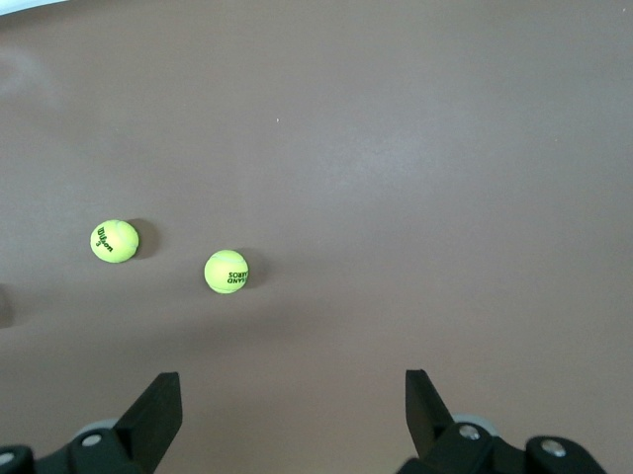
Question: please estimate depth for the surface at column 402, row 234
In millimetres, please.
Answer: 635 mm

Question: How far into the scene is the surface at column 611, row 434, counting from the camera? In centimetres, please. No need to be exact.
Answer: 67 cm

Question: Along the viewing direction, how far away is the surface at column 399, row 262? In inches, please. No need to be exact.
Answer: 25 in

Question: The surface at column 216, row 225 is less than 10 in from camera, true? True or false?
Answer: False

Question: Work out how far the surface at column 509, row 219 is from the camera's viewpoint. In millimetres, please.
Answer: 631 mm

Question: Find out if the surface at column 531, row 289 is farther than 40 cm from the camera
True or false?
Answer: True

